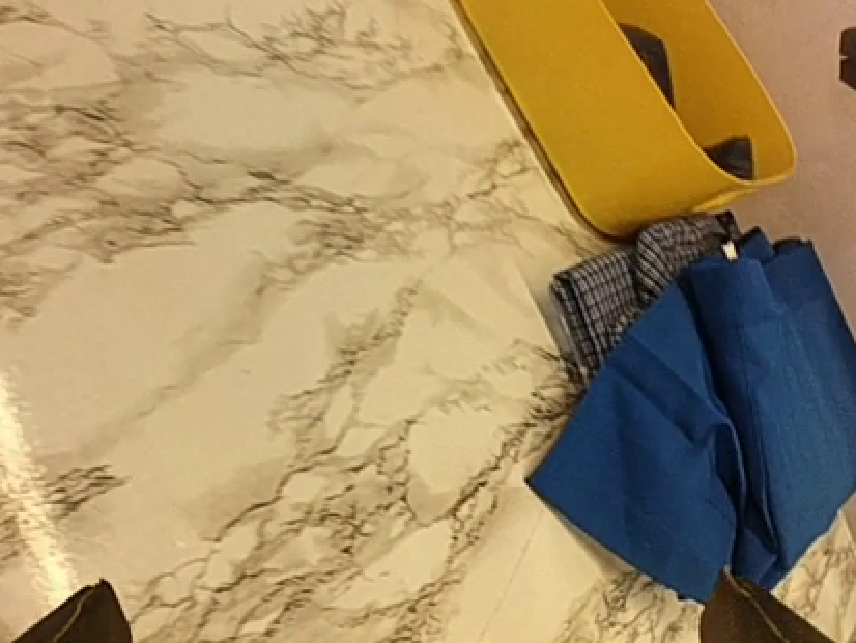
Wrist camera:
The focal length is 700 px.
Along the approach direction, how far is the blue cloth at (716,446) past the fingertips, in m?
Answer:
To be level with the blue cloth at (716,446), the gripper must still advance 0.235m.
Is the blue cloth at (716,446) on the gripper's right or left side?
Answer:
With the gripper as reference, the blue cloth at (716,446) sits to the right.
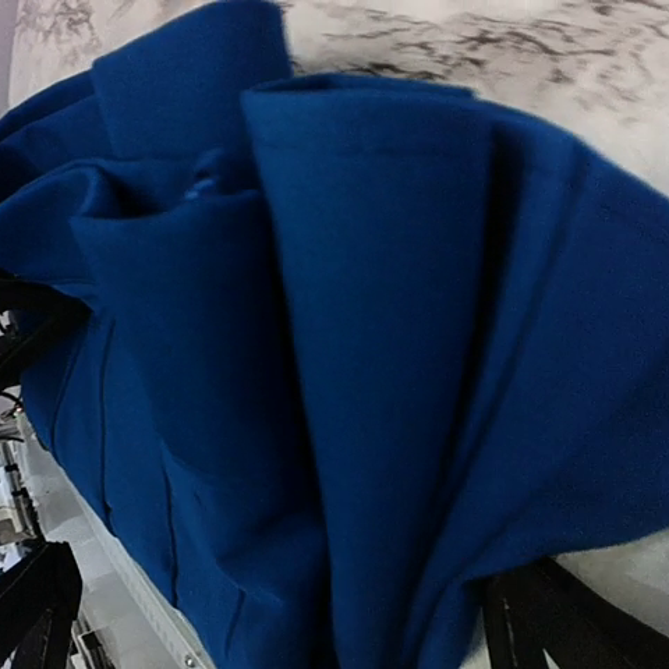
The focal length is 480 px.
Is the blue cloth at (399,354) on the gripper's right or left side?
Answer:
With the gripper as reference, the blue cloth at (399,354) sits to the right.
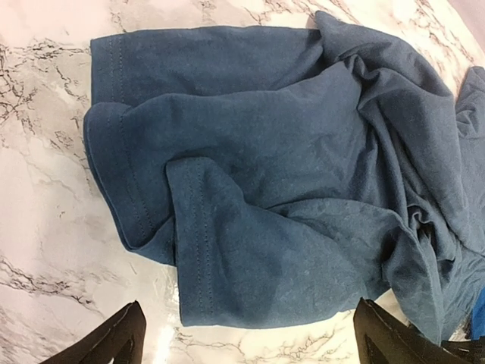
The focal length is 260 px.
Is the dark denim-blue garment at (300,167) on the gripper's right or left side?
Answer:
With the gripper as reference, the dark denim-blue garment at (300,167) sits to the right.
